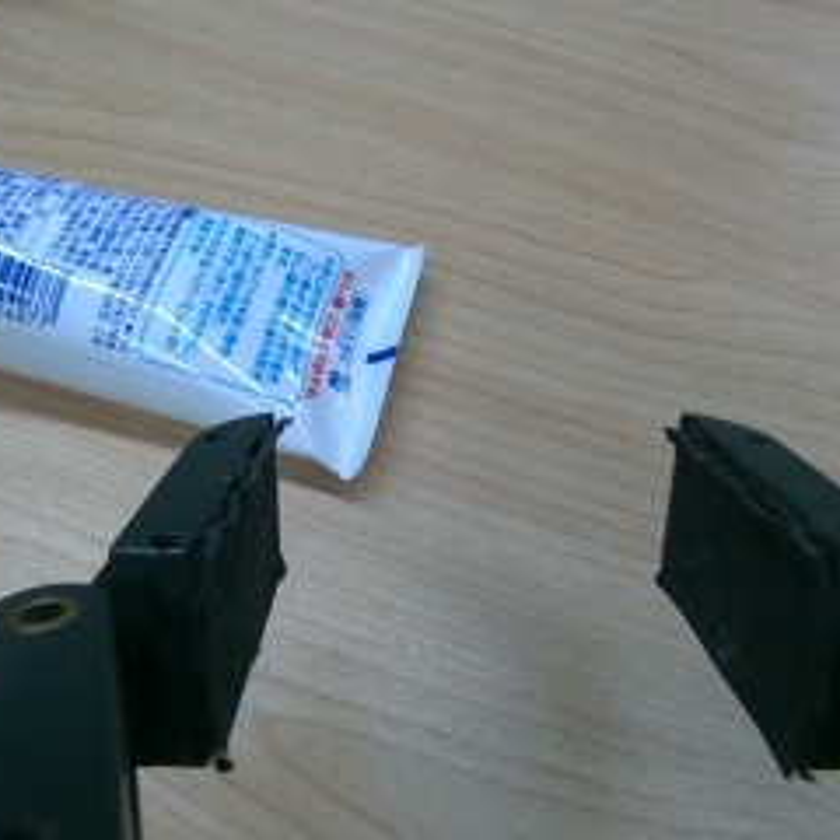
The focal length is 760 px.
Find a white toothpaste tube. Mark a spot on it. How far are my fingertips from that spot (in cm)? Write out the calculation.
Where the fingertips would meet: pixel (468, 463), depth ≈ 11.2 cm
White toothpaste tube: pixel (211, 316), depth ≈ 14.9 cm
Ahead = object depth - fingertip depth = 14.9 - 11.2 = 3.7 cm
Right of the fingertips ≈ -4.7 cm
Down from the fingertips ≈ -2.7 cm
Total distance = √(ahead² + right² + down²) = √(3.7² + (-4.7)² + (-2.7)²) = 6.6 cm
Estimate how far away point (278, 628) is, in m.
0.138
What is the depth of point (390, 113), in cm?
21.6
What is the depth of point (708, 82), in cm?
22.5
